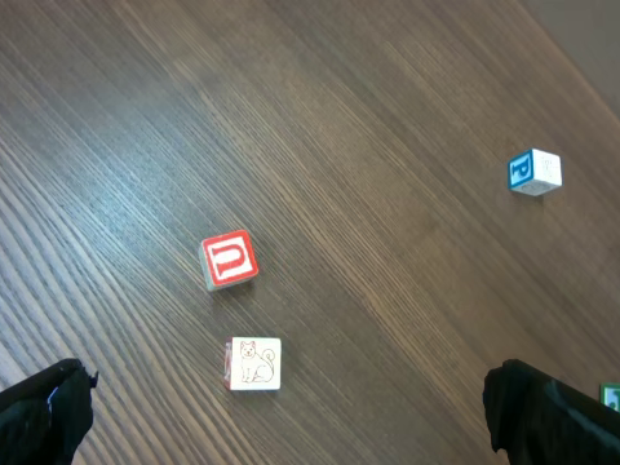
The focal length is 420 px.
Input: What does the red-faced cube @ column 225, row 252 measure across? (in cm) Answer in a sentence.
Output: The physical width of the red-faced cube @ column 225, row 252 comes out to 3.3 centimetres.
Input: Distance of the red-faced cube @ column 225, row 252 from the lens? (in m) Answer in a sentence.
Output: In this image, the depth of the red-faced cube @ column 225, row 252 is roughly 0.262 metres.
